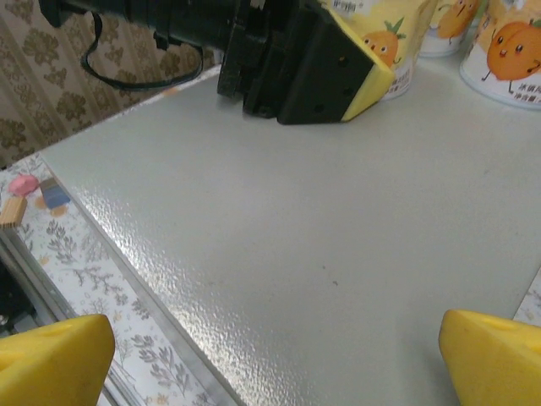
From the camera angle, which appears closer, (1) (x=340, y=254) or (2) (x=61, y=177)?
(1) (x=340, y=254)

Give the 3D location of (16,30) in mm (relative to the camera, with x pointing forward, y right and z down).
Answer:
(625, -490, -328)

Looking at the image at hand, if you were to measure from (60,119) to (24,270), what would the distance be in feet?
1.343

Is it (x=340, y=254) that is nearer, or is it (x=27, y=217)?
(x=340, y=254)

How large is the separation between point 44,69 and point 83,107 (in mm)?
117

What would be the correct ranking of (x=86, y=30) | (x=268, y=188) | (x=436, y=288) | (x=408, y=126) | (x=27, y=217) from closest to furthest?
(x=436, y=288), (x=268, y=188), (x=408, y=126), (x=27, y=217), (x=86, y=30)

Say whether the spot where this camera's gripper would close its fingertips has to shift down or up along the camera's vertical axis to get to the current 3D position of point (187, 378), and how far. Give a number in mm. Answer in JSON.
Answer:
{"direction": "down", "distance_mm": 189}

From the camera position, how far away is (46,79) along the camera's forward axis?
704 mm

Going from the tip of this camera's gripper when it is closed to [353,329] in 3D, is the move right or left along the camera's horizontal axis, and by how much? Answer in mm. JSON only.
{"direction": "right", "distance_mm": 27}

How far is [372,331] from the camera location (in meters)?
0.114

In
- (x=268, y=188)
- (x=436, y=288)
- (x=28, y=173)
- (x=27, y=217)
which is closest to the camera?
(x=436, y=288)

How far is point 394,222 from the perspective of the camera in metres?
0.145

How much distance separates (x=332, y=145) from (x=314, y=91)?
30 millimetres

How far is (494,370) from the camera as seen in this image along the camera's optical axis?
0.237 ft

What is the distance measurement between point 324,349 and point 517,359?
0.189 feet

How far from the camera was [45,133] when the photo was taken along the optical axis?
0.759 metres

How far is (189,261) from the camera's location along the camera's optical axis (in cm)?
13.1

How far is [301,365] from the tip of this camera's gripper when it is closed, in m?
0.023

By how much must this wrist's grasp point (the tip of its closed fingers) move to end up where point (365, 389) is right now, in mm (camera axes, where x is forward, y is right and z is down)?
(9, 28, 23)

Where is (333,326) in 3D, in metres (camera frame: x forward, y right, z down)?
(0.115, 0.021, 0.043)

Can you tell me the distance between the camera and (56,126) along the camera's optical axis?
0.769 metres

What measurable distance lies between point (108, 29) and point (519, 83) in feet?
2.701

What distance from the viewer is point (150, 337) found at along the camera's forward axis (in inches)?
17.73

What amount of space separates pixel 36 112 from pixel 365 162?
2.674 ft

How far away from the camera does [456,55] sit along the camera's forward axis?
9.89 inches

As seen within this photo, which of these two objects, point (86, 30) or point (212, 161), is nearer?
point (212, 161)

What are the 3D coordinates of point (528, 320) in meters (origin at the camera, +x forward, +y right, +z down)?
(0.472, 0.370, 0.170)
